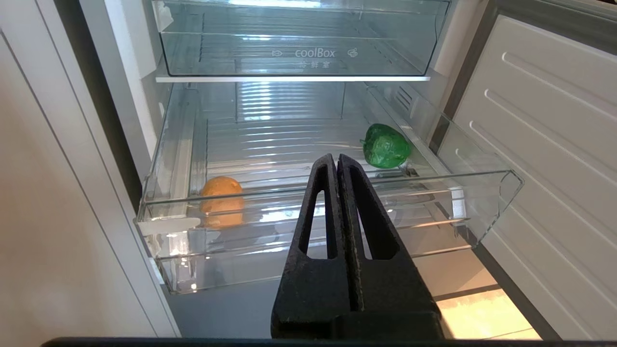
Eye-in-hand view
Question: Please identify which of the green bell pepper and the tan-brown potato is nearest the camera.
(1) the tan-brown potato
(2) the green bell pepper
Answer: (1) the tan-brown potato

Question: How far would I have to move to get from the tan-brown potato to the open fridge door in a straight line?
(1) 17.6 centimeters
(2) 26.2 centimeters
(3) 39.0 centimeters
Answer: (3) 39.0 centimeters

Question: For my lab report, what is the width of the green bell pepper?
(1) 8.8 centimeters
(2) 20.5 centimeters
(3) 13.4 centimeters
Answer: (1) 8.8 centimeters

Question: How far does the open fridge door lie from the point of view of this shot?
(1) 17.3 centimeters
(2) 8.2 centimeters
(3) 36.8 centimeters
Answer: (3) 36.8 centimeters

